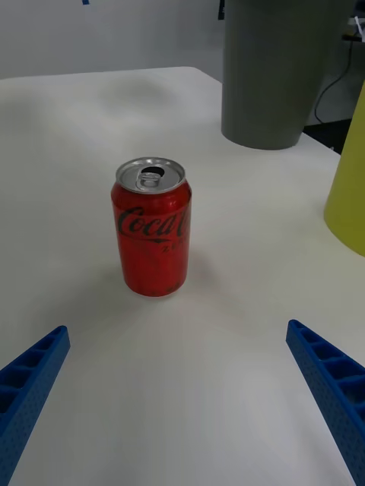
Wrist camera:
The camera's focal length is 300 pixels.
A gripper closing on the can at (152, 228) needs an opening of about 2.4 in.
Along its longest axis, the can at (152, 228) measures 5.0 in.
